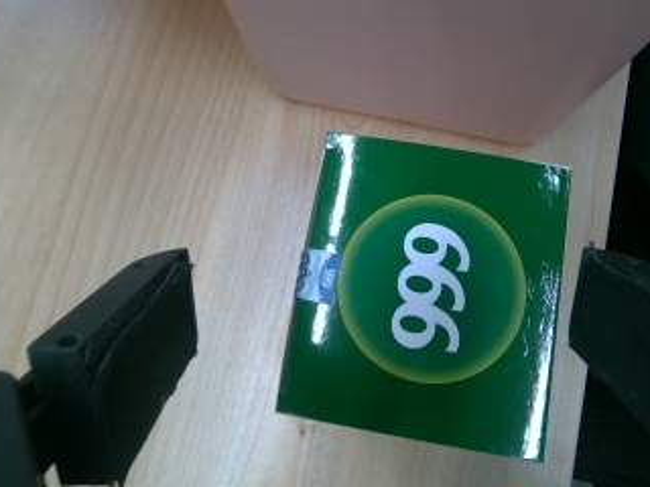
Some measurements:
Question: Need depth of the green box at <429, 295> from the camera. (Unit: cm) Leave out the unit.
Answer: 12.7

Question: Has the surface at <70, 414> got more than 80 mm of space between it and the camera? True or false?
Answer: false

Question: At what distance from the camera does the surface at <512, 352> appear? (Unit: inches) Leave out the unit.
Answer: 4.9

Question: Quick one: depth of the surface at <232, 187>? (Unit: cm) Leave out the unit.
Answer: 21.9

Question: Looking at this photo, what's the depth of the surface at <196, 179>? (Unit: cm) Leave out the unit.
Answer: 22.1

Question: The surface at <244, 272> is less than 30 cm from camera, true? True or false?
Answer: true

